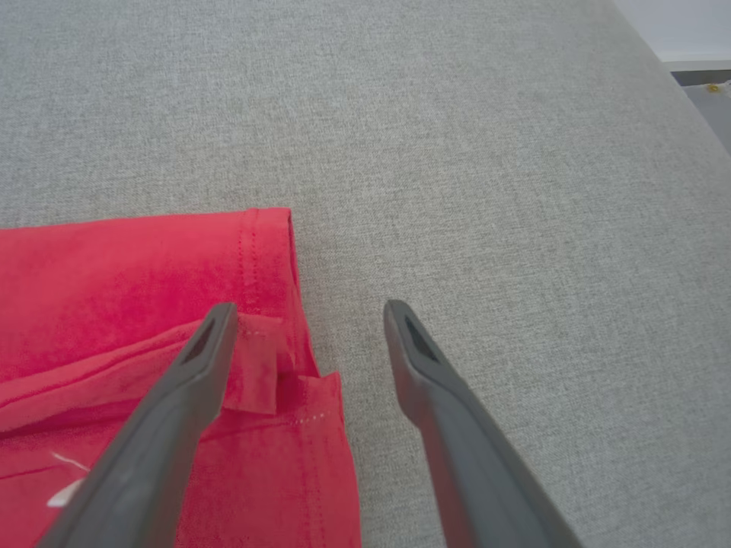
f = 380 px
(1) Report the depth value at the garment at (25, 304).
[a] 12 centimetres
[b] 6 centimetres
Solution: a
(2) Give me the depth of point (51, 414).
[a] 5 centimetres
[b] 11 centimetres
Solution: b
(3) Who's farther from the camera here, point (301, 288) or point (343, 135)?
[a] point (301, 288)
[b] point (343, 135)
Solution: b
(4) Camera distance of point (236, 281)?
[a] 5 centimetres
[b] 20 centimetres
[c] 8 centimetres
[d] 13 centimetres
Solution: d
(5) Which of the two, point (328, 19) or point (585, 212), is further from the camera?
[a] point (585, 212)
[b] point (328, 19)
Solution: b
